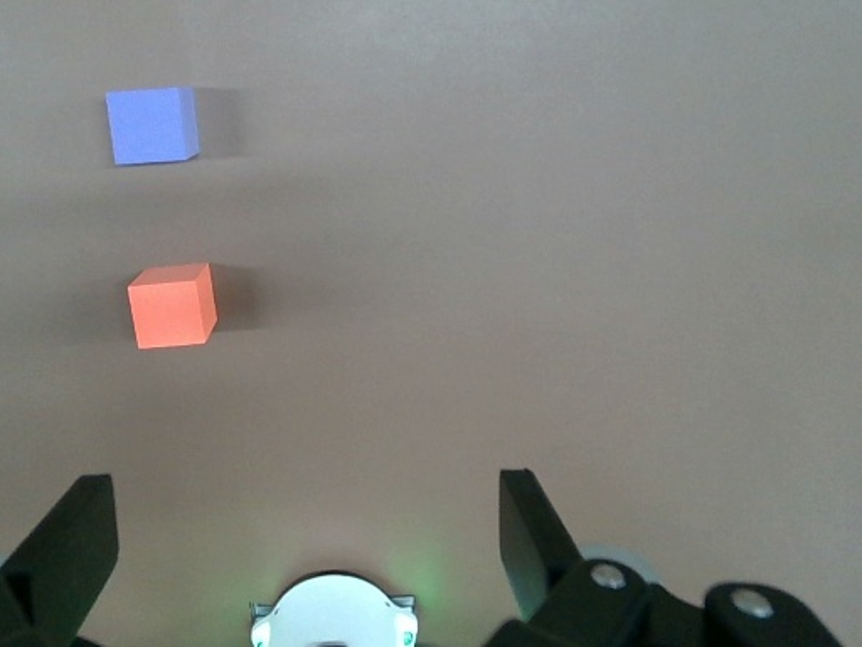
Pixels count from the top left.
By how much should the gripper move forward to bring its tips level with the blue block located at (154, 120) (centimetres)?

40.0 cm.

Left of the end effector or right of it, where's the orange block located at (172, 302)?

Left.

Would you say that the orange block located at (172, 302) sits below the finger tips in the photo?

No.

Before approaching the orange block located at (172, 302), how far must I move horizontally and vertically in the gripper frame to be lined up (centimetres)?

Left: 14.6 cm; down: 4.0 cm.

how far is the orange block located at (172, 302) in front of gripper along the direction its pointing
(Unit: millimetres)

422 mm.

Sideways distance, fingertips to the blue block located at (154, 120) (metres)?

Left: 0.151 m.

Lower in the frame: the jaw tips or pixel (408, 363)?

The jaw tips.

